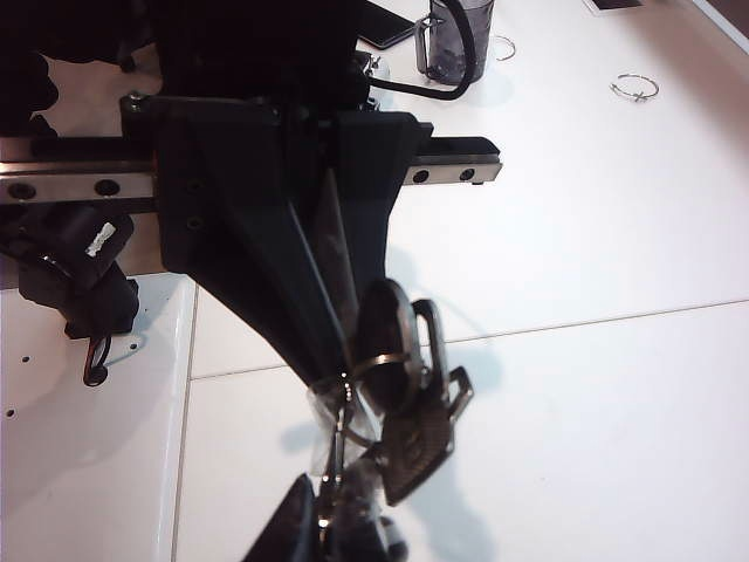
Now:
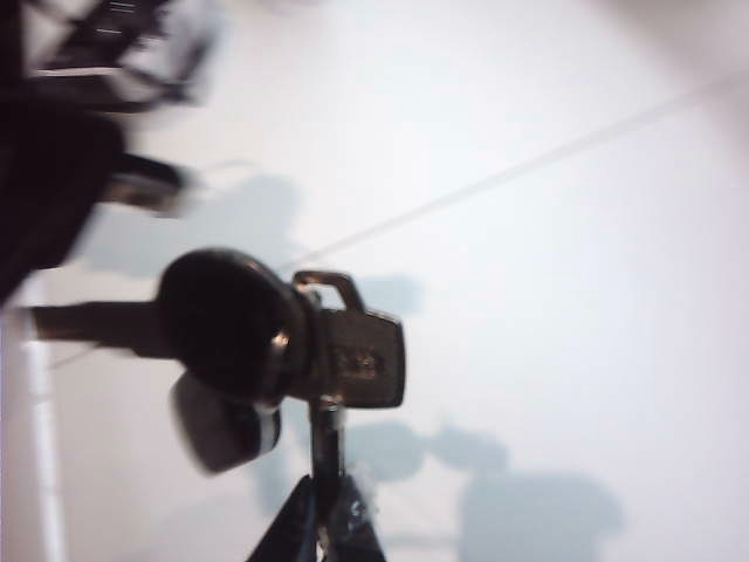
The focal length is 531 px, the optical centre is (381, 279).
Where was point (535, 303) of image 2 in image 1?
[653, 450]
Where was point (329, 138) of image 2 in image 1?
[473, 230]
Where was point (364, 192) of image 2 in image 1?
[498, 290]
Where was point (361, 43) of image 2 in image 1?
[518, 150]
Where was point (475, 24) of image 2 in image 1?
[632, 159]
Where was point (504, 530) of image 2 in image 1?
out of view
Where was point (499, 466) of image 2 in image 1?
out of view
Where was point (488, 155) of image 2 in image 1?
[626, 287]
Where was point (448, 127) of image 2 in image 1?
[590, 249]
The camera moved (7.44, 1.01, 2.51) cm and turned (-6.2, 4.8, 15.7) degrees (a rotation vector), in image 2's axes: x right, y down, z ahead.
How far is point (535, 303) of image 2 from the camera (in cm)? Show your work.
In image 1: (653, 450)
Lens distortion: small
With the camera's turn undone = (653, 450) rotated by (6.2, -4.8, -15.7) degrees = (620, 315)
Parallax in x = 620 - 535 = 85 px
Pixels from centre = 620 - 381 = 239 px
Depth = (focal length · move right - pixels from centre · move ahead) / parallax = (531 · 7.44 - 239 · 2.51) / 85 = (3950.64 - 599.89) / 85 = 3350.75 / 85 = 39.4 cm
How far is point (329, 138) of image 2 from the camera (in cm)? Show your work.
In image 1: (473, 230)
Lens distortion: small
With the camera's turn undone = (473, 230) rotated by (6.2, -4.8, -15.7) degrees = (405, 155)
Parallax in x = 405 - 329 = 76 px
Pixels from centre = 405 - 381 = 24 px
Depth = (focal length · move right - pixels from centre · move ahead) / parallax = (531 · 7.44 - 24 · 2.51) / 76 = (3950.64 - 60.24) / 76 = 3890.4 / 76 = 51.2 cm
